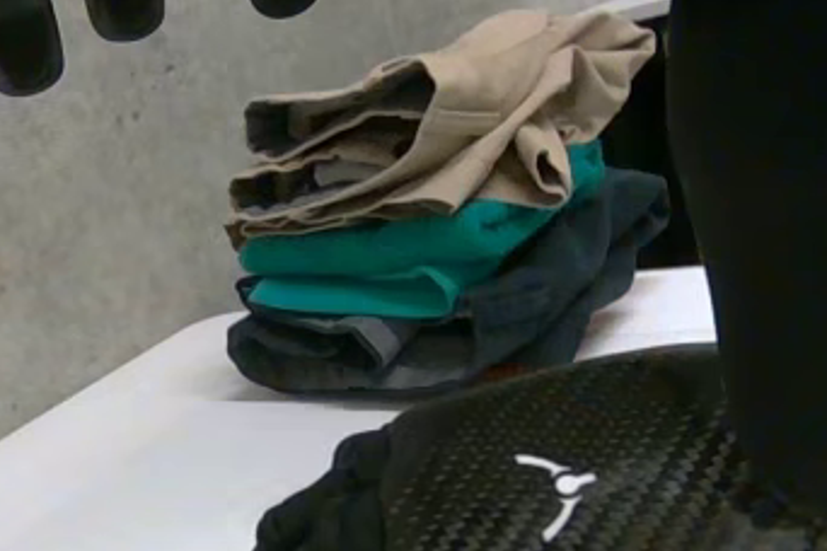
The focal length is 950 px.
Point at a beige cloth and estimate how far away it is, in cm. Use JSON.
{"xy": [475, 119], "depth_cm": 51.4}
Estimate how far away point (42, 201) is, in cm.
81.8
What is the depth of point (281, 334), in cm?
62.2
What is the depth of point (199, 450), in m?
0.619
